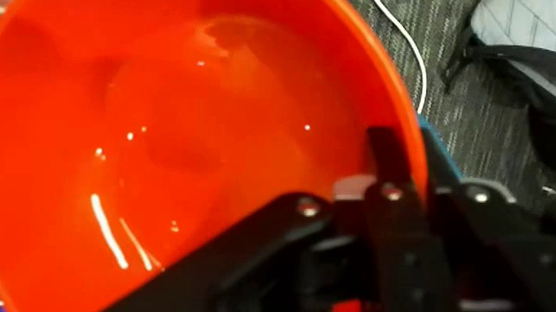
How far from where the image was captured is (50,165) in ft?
0.638

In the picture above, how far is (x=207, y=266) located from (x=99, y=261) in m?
0.111

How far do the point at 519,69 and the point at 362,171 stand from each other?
1.433 metres

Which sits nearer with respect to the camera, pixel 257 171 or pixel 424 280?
pixel 424 280

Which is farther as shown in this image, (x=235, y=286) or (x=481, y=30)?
(x=481, y=30)

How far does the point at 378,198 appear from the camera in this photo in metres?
0.125

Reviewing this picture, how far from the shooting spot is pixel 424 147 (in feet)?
0.495

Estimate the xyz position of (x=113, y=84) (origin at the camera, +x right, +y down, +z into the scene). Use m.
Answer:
(-0.056, -0.025, 0.198)

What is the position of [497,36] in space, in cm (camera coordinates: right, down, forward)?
(56.3, -30.6, 145.1)

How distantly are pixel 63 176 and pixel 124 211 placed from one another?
0.077ft

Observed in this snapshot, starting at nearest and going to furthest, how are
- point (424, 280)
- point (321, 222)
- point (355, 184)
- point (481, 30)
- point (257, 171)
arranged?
point (424, 280) → point (321, 222) → point (355, 184) → point (257, 171) → point (481, 30)

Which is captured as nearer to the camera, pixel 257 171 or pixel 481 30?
pixel 257 171

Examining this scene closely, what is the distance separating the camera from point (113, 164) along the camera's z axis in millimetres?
204

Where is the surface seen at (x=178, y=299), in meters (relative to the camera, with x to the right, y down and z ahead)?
(-0.016, 0.023, 0.095)

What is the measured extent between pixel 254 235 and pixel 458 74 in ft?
5.073

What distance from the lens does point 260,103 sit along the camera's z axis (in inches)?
7.39

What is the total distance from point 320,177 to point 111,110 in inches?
2.97

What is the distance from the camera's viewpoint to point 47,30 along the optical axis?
17.2 cm

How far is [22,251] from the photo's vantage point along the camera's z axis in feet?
0.604

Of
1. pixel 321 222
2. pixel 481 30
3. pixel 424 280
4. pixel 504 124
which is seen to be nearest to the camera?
pixel 424 280

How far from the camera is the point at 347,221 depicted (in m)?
0.125

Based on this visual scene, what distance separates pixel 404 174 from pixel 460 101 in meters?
1.564

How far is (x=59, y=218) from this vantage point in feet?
0.643
